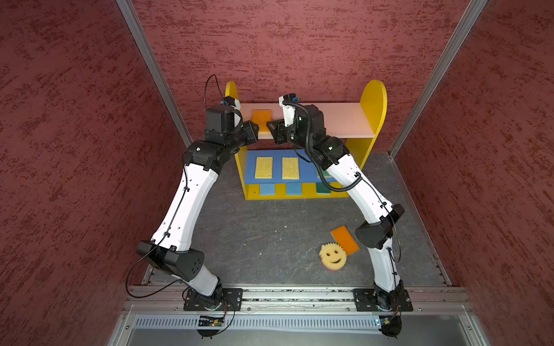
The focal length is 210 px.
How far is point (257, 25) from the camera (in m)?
0.767
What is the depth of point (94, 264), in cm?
62.0
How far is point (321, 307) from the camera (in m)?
0.738
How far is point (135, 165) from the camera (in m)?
0.787
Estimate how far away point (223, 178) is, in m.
1.112
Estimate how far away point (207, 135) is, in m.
0.512
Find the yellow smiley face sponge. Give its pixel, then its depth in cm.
(332, 256), 82.4 cm
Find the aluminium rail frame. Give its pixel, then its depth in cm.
(440, 316), 76.7 cm
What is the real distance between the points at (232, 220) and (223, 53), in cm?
71.3
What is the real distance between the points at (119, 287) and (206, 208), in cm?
40.3
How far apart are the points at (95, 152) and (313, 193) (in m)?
0.840
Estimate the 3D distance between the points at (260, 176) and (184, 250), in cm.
52.1
